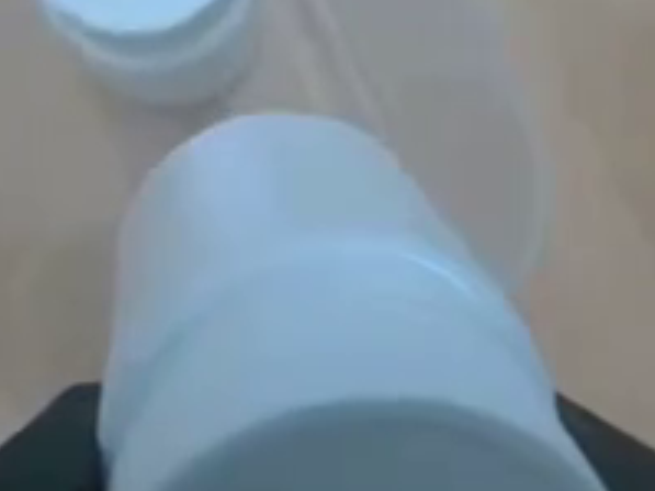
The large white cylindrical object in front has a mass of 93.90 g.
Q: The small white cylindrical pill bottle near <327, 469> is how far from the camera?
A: Approximately 7.1 cm.
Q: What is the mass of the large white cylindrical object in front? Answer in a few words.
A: 93.90 g
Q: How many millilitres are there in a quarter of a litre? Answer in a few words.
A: 250 millilitres
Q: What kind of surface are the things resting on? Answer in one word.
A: Table
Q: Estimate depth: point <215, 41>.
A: Approximately 18.5 cm.
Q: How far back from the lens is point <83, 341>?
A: Approximately 23.6 cm.
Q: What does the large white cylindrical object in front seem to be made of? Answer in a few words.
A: Smooth plastic
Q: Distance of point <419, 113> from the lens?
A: Approximately 24.0 cm.
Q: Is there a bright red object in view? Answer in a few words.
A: No, there isn't.
